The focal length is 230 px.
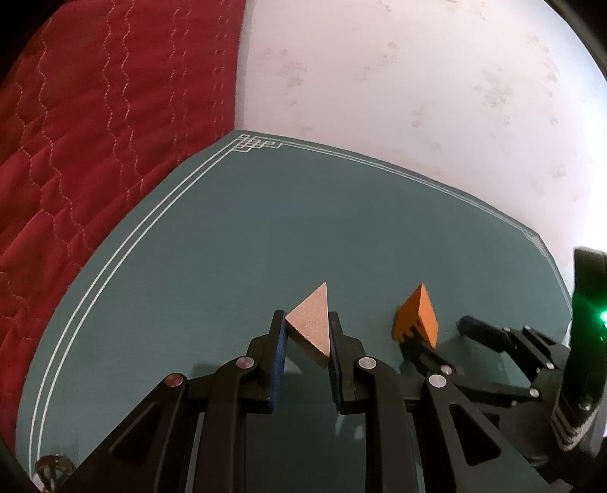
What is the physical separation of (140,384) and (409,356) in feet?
0.64

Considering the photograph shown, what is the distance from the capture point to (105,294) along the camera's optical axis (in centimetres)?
14.9

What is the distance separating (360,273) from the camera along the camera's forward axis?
0.21 meters

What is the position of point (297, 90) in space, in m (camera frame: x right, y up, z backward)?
(-0.012, 0.328, -0.375)

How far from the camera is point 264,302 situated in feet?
0.57

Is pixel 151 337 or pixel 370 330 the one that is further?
pixel 370 330

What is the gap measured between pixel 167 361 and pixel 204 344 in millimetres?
31

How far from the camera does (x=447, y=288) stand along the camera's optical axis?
0.21 meters

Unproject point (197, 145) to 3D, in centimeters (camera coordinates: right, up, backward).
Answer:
(-16.8, 17.8, -31.5)

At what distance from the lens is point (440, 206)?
1.054 ft

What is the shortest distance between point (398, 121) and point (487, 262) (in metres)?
0.30

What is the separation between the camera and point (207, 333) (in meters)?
0.15

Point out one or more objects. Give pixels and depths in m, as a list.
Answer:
- tan wedge (312, 324): 0.101 m

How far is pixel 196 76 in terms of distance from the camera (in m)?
0.24

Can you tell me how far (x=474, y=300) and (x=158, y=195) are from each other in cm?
38.8

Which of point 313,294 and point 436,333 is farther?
point 436,333

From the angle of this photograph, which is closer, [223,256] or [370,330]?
[370,330]

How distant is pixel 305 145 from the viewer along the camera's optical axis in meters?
0.39
